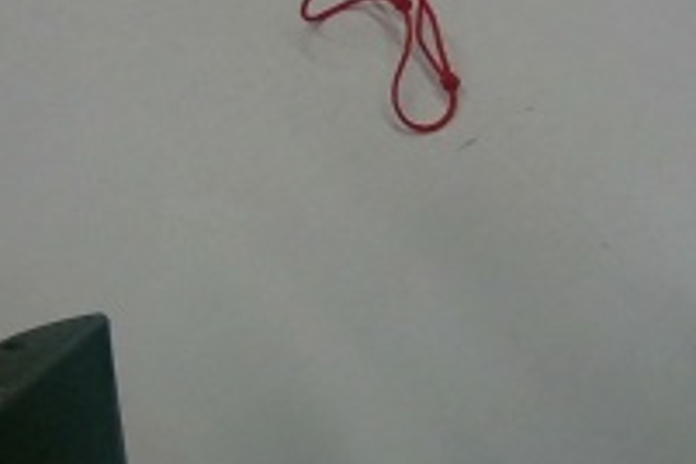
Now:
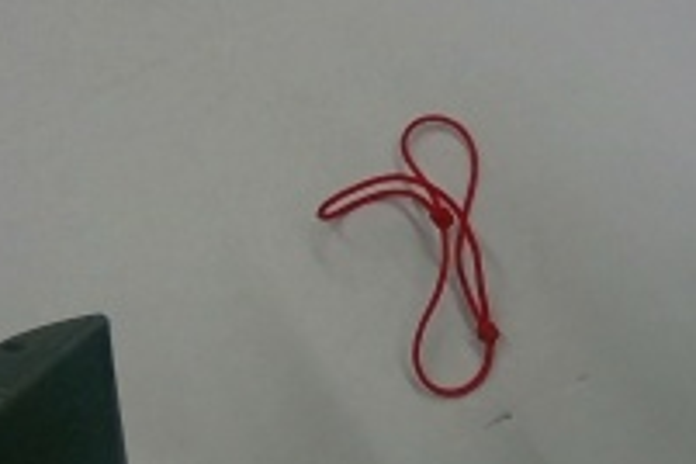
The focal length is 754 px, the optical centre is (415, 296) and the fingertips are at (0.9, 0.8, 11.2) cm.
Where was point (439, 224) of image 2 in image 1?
[401, 10]
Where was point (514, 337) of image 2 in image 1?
[470, 87]
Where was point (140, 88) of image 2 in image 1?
out of view
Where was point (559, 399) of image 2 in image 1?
[513, 124]
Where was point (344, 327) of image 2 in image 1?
[333, 95]
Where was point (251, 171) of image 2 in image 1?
out of view
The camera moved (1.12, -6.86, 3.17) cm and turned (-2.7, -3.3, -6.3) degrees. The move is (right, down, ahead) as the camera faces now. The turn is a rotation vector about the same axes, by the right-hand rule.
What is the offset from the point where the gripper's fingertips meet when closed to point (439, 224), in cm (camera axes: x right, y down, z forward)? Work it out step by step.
Same point in image 1: (401, 10)
Lens distortion: small
With the camera's turn undone = (401, 10) rotated by (2.7, 3.3, 6.3) degrees = (479, -29)
Shift in y = -29 - 224 = -253 px
Pixels from centre = -29 - 296 = -325 px
Depth = (focal length * move down - pixels from centre * move ahead) / shift = (754 * (-6.86) - (-325) * 3.17) / (-253) = (-5172.44 - (-1030.25)) / (-253) = -4142.19 / (-253) = 16.4 cm
Right of the camera = (x - centre x) * depth / focal length = (439 - 415) * 16.4 / 754 = 0.5 cm
Down from the camera = (y - centre y) * depth / focal length = (224 - 296) * 16.4 / 754 = -1.6 cm
Offset = (right, down, depth) - fingertips = (0.5, -1.6, 16.4) - (0.9, 0.8, 11.2) = (-0.4, -2.4, 5.2) cm
Between the fingers? no
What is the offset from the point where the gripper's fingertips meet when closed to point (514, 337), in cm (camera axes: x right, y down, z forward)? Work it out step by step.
Same point in image 1: (470, 87)
Lens distortion: small
With the camera's turn undone = (470, 87) rotated by (2.7, 3.3, 6.3) degrees = (540, 57)
Shift in y = 57 - 337 = -280 px
Pixels from centre = 57 - 296 = -239 px
Depth = (focal length * move down - pixels from centre * move ahead) / shift = (754 * (-6.86) - (-239) * 3.17) / (-280) = (-5172.44 - (-757.63)) / (-280) = -4414.81 / (-280) = 15.8 cm
Right of the camera = (x - centre x) * depth / focal length = (514 - 415) * 15.8 / 754 = 2.1 cm
Down from the camera = (y - centre y) * depth / focal length = (337 - 296) * 15.8 / 754 = 0.9 cm
Offset = (right, down, depth) - fingertips = (2.1, 0.9, 15.8) - (0.9, 0.8, 11.2) = (1.2, 0.1, 4.6) cm
Between the fingers? no
